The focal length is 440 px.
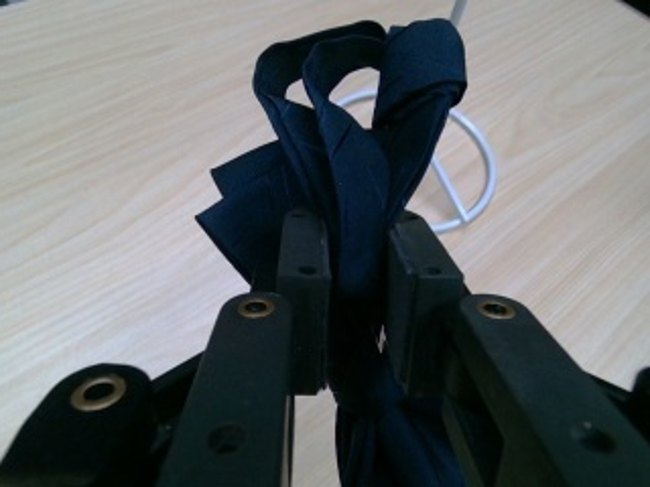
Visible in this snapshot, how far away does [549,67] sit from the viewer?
414 millimetres

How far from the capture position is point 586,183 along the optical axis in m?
0.34

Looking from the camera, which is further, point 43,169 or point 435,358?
point 43,169

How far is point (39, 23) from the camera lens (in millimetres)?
361

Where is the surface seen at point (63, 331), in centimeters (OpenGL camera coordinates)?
(-14.2, -4.8, -23.6)

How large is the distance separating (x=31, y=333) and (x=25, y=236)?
0.06 m

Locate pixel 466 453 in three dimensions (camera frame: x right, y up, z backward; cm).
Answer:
(2.3, -3.4, -7.1)

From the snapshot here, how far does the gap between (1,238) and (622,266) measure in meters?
0.40

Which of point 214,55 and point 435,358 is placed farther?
point 214,55

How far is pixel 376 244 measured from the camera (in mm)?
101

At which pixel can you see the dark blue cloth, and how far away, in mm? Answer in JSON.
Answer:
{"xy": [352, 153], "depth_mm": 100}

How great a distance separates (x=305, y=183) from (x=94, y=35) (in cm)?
35.2

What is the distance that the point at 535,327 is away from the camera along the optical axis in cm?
7.1

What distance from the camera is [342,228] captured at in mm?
99

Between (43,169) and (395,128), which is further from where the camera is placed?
(43,169)

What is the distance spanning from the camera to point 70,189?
28.3cm

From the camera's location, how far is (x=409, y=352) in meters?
0.09

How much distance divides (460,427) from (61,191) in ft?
0.95
